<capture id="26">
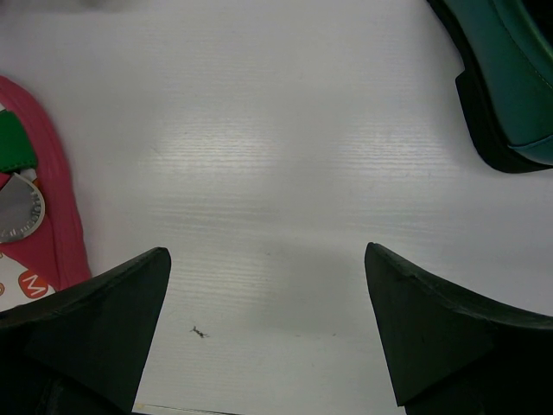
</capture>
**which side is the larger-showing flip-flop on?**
left

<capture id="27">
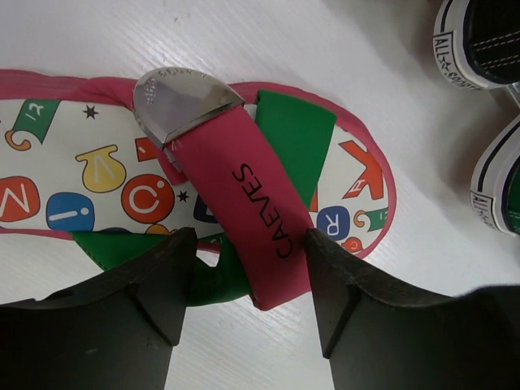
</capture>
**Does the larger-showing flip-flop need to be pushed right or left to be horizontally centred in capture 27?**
right

